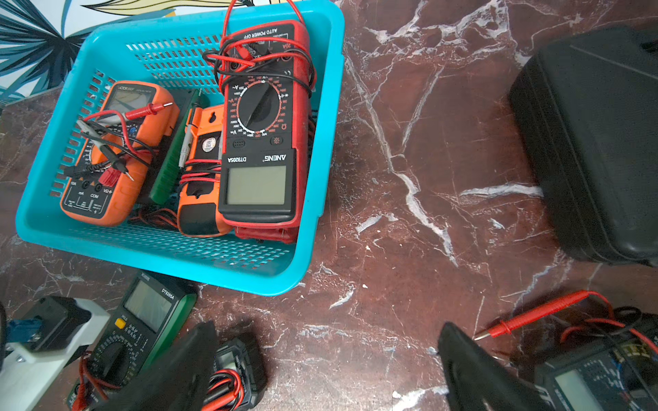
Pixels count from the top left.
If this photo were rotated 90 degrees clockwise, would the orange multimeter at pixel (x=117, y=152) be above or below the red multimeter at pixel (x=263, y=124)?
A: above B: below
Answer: A
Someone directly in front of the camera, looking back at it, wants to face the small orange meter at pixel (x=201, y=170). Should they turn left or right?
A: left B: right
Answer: B
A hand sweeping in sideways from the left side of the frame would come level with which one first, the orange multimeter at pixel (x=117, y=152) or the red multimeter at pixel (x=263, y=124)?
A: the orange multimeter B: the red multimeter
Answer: A
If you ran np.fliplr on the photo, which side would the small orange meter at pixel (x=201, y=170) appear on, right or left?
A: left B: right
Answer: B
